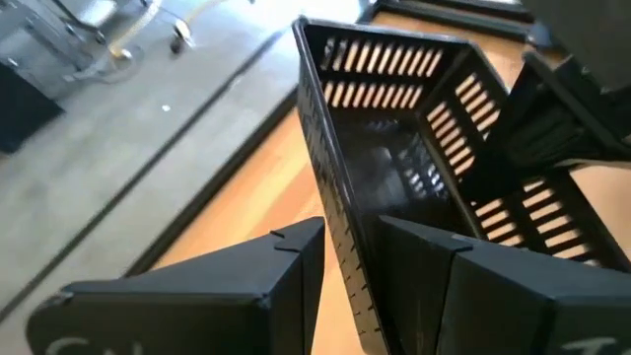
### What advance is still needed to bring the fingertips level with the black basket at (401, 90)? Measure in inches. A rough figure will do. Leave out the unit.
6

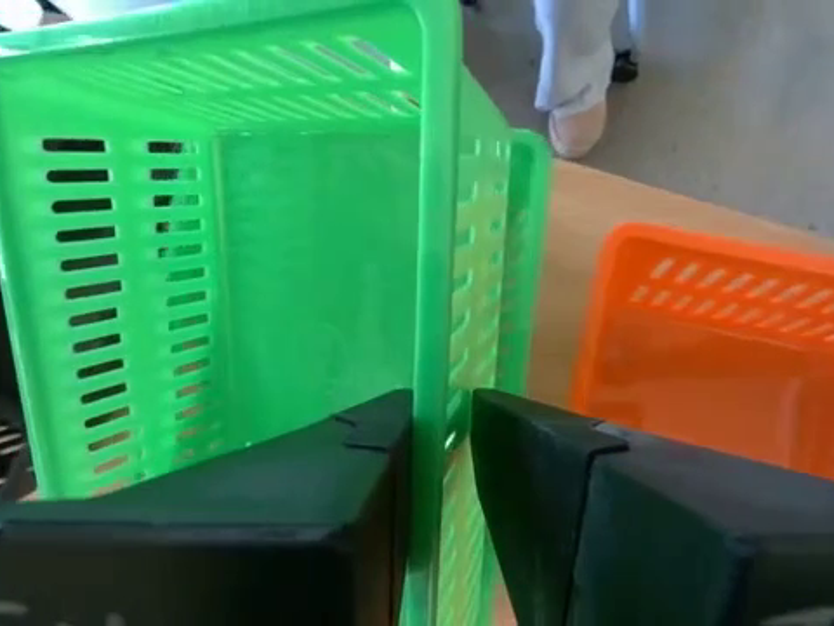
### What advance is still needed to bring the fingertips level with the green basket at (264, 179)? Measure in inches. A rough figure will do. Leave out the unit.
4

